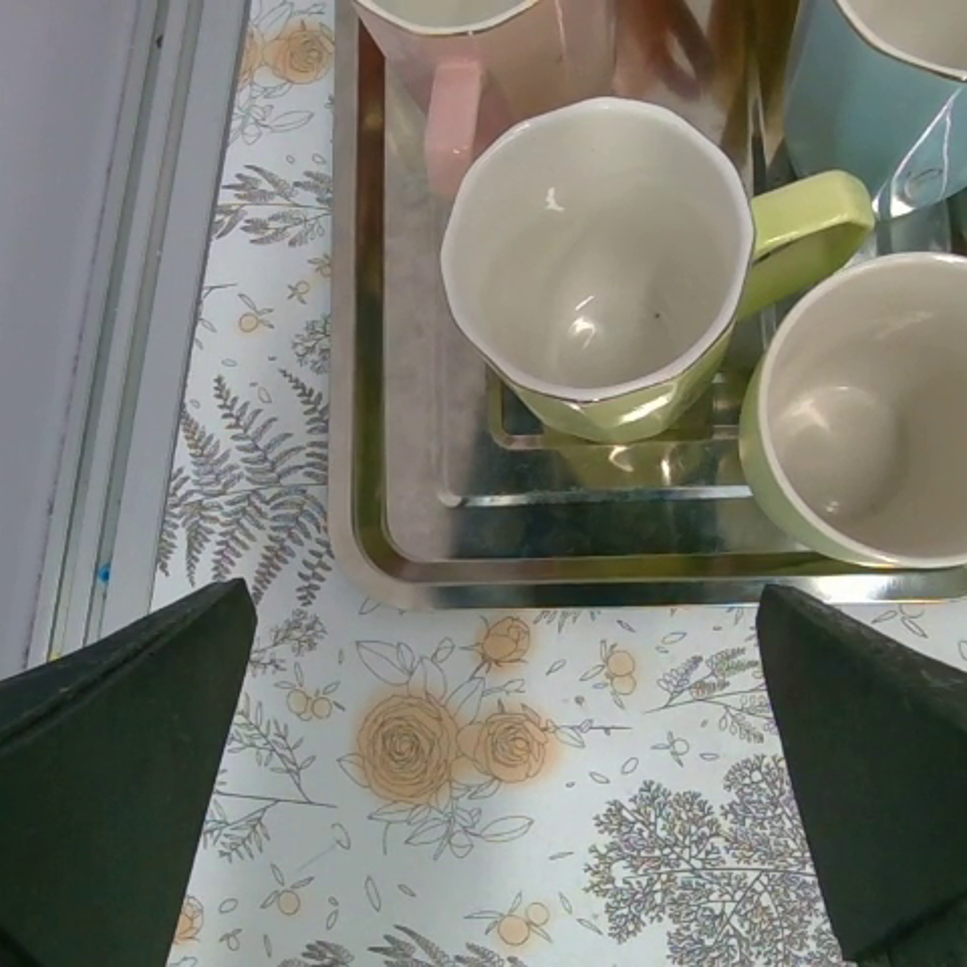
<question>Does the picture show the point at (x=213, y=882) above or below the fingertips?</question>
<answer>below</answer>
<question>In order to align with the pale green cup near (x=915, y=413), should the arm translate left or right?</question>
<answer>right</answer>
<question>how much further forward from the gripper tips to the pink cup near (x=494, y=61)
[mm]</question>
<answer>180 mm</answer>
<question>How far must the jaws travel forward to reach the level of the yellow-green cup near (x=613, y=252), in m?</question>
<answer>0.190 m</answer>
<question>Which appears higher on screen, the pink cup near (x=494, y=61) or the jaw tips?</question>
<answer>the pink cup near (x=494, y=61)</answer>
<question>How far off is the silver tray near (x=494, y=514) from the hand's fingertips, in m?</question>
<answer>0.190 m</answer>
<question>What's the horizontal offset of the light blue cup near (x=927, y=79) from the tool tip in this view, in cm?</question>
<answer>10.9 cm to the right</answer>
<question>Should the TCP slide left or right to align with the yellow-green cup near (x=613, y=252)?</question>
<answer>right</answer>
